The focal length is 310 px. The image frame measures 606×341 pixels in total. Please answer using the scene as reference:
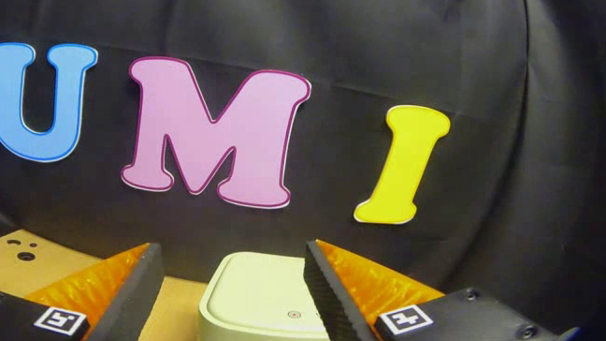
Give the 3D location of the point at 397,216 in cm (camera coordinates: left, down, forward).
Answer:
(-22.0, 12.4, 66.7)

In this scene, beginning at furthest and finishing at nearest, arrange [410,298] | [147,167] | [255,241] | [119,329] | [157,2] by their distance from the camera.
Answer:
[255,241] > [147,167] > [157,2] > [410,298] > [119,329]

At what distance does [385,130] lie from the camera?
594mm

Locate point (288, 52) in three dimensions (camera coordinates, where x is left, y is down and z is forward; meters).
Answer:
(0.020, -0.243, 0.523)

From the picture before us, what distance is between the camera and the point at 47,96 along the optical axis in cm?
46.1

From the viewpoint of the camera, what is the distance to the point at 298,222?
64.7 cm

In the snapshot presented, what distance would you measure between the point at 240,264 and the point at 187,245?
317mm

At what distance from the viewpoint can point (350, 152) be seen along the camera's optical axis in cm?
60.1

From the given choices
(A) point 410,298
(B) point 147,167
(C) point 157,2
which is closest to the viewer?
(A) point 410,298

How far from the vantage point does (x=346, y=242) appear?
0.68 m

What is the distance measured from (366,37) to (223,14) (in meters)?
0.28

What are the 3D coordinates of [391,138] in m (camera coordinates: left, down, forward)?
(-0.182, -0.067, 0.601)

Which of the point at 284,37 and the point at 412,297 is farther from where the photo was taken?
the point at 284,37

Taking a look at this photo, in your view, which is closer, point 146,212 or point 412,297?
point 412,297

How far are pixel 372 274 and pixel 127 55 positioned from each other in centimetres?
59.2

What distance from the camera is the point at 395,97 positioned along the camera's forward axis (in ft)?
1.88

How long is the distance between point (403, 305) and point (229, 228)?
584 mm

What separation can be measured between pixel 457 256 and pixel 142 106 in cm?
88.8

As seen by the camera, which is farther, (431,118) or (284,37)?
(431,118)

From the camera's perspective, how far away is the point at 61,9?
1.318 ft

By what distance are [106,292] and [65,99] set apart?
60.5 cm

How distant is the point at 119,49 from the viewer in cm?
46.9

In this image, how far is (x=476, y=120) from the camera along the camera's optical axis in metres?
0.61
